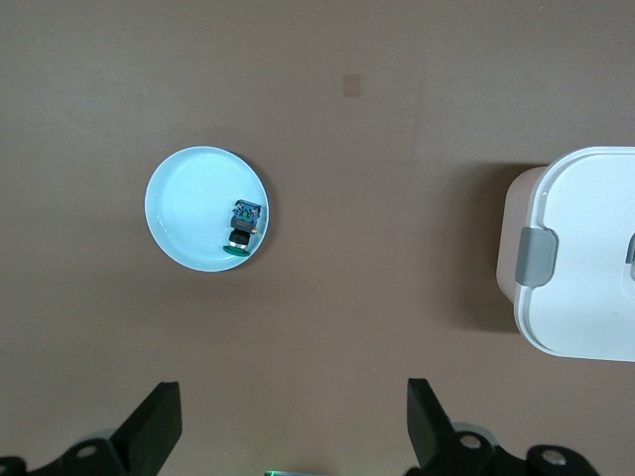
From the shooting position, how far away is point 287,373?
0.628 meters

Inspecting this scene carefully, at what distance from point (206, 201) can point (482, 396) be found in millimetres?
533

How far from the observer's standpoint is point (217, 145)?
560 mm

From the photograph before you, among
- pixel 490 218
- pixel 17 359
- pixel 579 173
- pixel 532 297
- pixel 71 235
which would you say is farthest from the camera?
pixel 17 359

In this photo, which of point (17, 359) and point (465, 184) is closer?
point (465, 184)

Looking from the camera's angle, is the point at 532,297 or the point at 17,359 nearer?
the point at 532,297

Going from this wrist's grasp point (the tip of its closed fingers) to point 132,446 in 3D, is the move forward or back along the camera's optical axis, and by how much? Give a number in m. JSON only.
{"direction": "back", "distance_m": 0.051}

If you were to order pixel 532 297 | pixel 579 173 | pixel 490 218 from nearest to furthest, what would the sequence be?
pixel 579 173, pixel 532 297, pixel 490 218

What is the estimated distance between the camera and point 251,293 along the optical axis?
1.981ft

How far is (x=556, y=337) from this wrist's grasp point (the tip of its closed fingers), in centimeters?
39.3

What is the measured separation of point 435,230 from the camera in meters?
0.568

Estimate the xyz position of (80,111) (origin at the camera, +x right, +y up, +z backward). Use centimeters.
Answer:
(-35.3, 19.3, -56.1)

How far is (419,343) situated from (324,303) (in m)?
0.162

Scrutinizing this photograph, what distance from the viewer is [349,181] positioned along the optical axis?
56.0cm

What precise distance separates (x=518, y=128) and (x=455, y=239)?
17.6 centimetres

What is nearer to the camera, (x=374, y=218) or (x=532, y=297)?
(x=532, y=297)

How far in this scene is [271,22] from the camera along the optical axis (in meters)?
0.522

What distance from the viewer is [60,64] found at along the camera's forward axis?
54.9cm

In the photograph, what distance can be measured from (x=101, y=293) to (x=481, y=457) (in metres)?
0.654

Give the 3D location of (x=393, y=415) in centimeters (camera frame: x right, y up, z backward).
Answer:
(12.0, -28.6, -63.3)

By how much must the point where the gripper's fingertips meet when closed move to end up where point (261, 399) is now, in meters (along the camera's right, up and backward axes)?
(-0.089, -0.200, -0.476)

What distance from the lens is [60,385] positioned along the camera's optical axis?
657 mm

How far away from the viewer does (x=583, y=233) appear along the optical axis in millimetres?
409

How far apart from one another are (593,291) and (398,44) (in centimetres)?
39.1

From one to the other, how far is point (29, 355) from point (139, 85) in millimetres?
490

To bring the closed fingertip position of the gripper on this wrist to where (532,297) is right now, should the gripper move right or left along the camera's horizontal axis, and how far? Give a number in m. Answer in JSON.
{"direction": "right", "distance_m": 0.246}

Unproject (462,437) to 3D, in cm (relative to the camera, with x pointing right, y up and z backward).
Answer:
(4.0, -5.5, -10.6)
